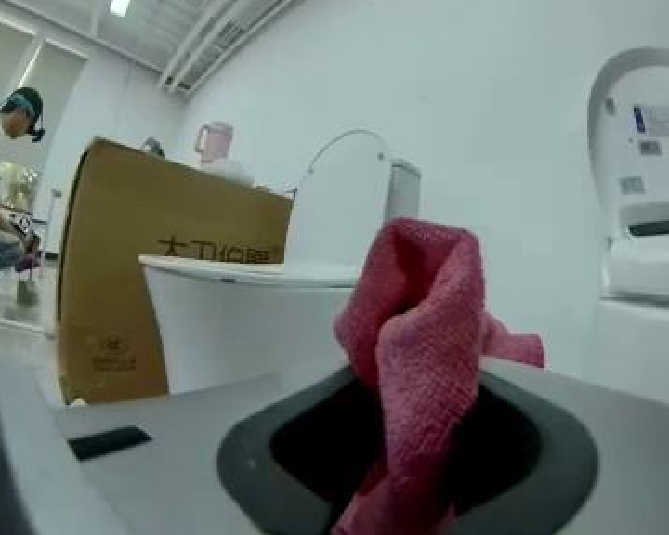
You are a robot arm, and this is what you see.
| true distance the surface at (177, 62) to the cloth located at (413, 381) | 4.27 m |
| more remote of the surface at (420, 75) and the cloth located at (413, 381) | the surface at (420, 75) |
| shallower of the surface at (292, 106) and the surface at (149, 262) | the surface at (149, 262) |
